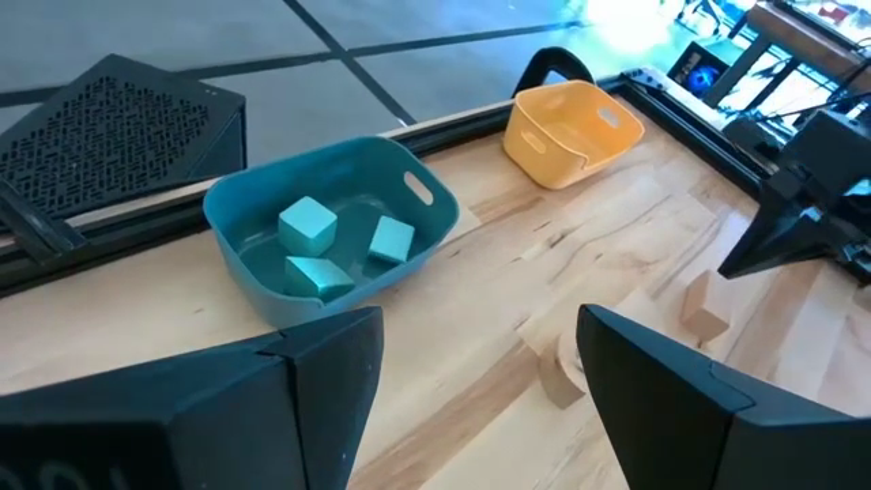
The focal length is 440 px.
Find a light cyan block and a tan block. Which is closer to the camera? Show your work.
Light cyan block: pixel (306, 219), depth ≈ 30.8 cm
Tan block: pixel (709, 298), depth ≈ 39.9 cm
Compare the depths: 30.8 < 39.9
Closer to the camera: light cyan block
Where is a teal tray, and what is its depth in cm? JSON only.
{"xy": [358, 174], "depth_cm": 35.6}
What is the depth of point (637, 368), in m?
0.079
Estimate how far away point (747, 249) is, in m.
0.343
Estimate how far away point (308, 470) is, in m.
0.063
